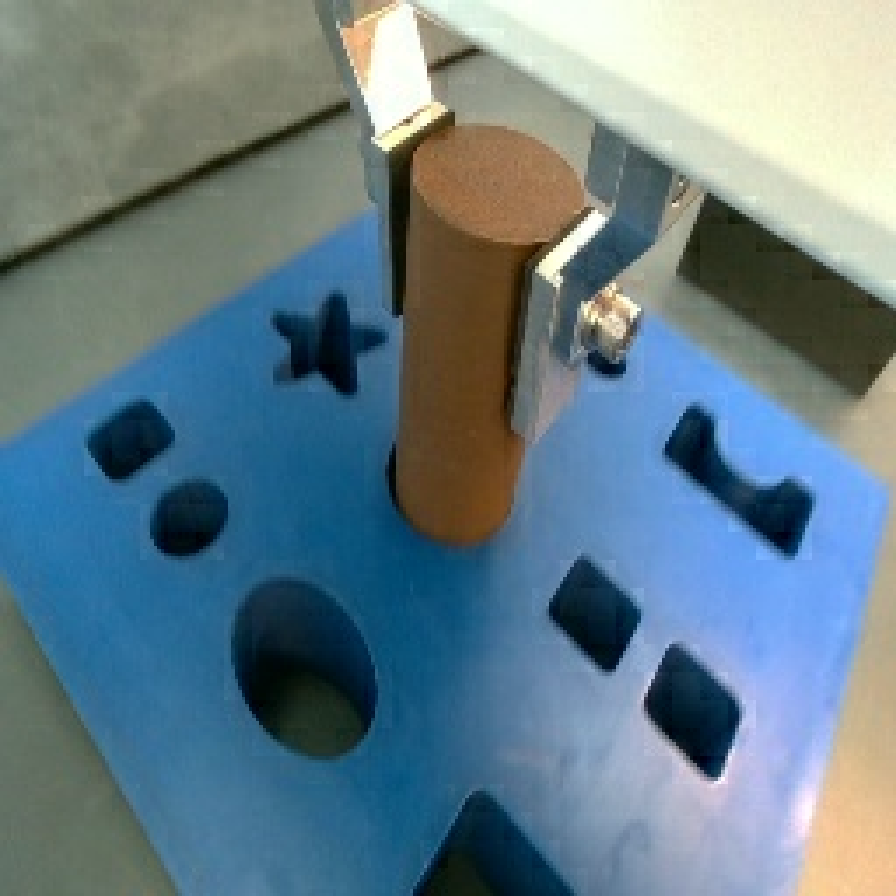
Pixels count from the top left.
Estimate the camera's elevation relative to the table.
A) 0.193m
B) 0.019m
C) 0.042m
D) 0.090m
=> A) 0.193m
